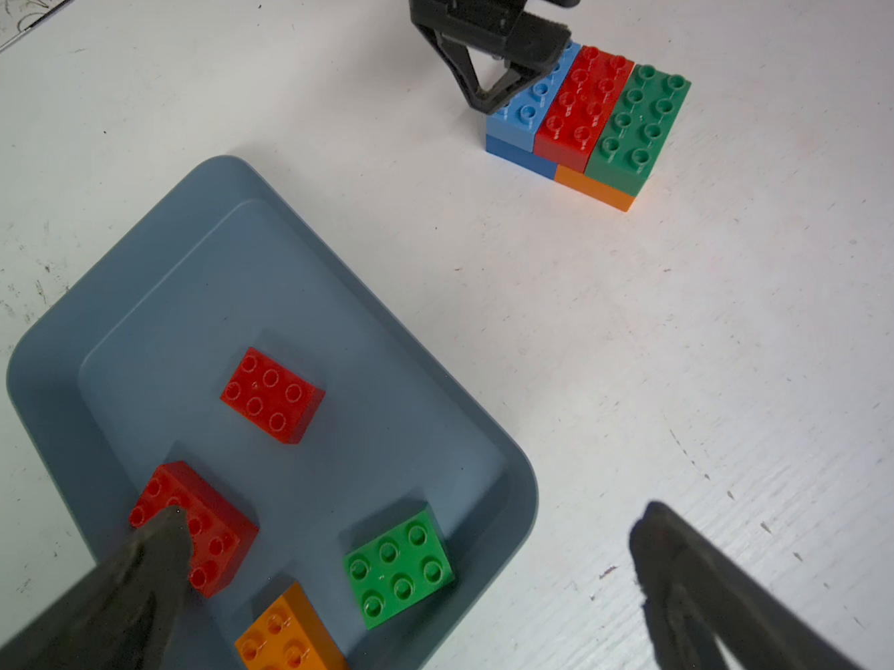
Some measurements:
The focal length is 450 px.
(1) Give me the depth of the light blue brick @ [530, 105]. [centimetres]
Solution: 25.5
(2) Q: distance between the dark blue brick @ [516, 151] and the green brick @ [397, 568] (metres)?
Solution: 0.226
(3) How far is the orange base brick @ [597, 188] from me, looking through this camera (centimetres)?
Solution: 26.6
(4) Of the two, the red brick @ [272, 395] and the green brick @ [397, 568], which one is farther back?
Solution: red brick
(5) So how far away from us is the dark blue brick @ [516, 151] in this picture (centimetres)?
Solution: 28.1
